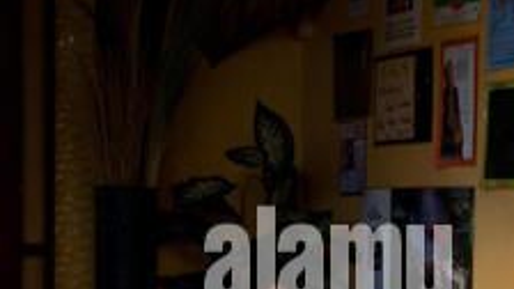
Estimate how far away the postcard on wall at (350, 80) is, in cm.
609.4
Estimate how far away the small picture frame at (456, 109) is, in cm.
537.1
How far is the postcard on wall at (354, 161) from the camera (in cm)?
608.2
